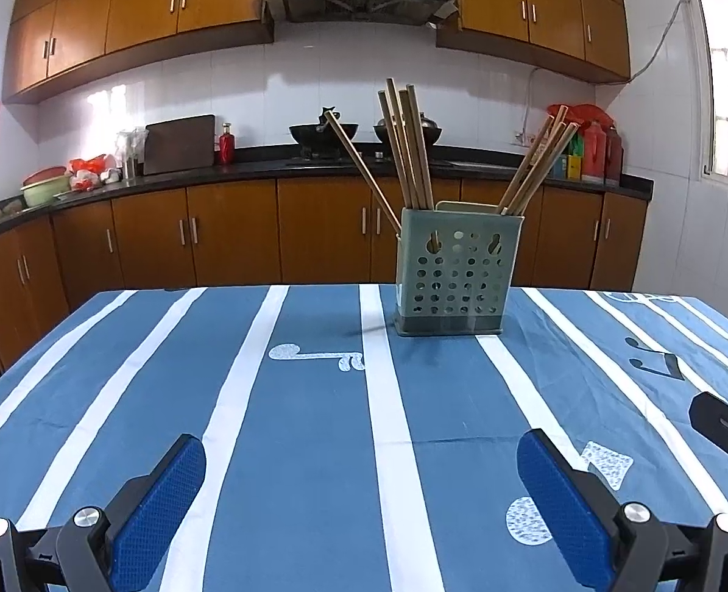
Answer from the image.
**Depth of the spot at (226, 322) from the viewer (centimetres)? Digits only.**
44.5

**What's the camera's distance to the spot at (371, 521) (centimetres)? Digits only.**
19.9

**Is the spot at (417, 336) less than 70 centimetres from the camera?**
yes

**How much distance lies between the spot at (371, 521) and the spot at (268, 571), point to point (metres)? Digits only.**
0.070

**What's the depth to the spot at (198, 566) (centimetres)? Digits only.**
15.6

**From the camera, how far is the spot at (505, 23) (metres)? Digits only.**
1.425

